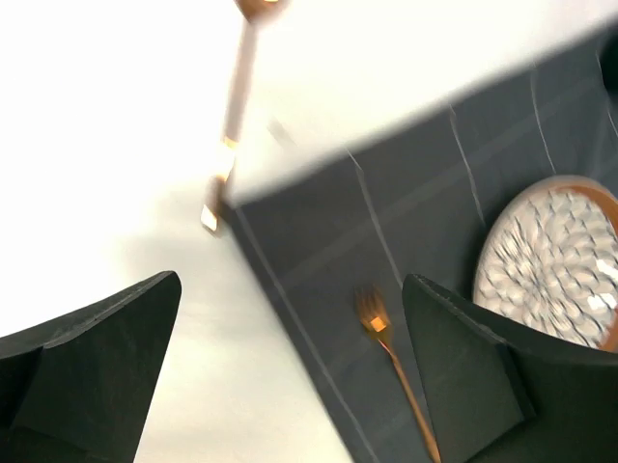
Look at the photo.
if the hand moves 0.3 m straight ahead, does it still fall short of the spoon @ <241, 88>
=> no
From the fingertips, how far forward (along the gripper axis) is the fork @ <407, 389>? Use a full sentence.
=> Projected onto the approach axis, the distance from the fingertips to the fork @ <407, 389> comes to 2.9 cm.
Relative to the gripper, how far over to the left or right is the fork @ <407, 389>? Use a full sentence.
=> The side offset from the fingertips to the fork @ <407, 389> works out to 9.9 cm right.
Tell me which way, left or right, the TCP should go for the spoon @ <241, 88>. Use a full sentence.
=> To reach the spoon @ <241, 88>, the hand has to go left.
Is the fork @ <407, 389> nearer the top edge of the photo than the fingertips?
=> No.
